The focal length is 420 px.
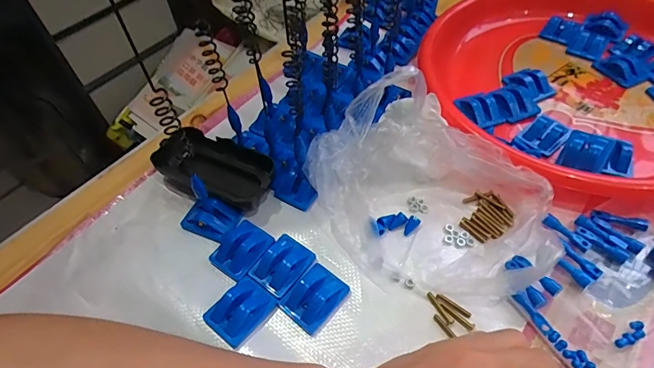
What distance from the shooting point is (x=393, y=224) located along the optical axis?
1.120 ft

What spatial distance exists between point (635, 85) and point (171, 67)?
1054 millimetres

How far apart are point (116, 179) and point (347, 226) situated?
226 millimetres

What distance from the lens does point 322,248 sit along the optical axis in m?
0.34

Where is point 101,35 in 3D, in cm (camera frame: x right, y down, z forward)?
(-59.4, -39.0, 109.9)

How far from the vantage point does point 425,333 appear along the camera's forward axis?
28.9 cm

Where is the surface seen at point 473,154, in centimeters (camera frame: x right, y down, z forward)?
(11.4, -2.3, 32.5)

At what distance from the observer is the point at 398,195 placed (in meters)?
0.36

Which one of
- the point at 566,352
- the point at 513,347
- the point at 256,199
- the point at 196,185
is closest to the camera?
the point at 513,347

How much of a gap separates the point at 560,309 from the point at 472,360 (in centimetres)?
11.0

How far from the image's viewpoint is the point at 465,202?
13.96 inches

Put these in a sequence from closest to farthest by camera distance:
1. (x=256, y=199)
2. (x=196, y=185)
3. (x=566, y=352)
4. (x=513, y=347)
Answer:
(x=513, y=347)
(x=566, y=352)
(x=196, y=185)
(x=256, y=199)

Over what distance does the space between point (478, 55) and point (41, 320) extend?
0.46 metres

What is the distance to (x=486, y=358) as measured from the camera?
0.743 feet

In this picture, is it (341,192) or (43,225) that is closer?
(341,192)

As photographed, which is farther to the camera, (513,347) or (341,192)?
(341,192)

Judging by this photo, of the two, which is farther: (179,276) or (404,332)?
(179,276)

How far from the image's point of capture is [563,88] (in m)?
0.42

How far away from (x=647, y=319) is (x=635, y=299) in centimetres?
1.5

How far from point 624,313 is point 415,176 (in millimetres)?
178

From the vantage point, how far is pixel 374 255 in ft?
1.07

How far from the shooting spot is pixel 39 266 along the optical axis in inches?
13.41

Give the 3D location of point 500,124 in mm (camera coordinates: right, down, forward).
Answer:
(166, -57, 401)
